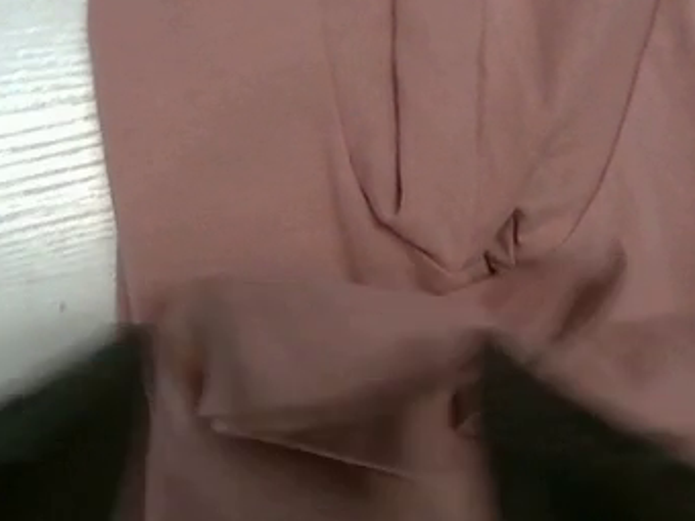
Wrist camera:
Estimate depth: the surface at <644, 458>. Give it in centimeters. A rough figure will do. Around 9 centimeters
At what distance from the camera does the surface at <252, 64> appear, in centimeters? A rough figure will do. Around 23 centimeters
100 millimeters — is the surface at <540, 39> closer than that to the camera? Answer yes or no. No
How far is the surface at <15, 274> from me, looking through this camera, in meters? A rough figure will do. Around 0.21 meters
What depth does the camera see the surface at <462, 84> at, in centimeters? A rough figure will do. Around 25 centimeters
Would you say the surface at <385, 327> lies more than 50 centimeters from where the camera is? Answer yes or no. No
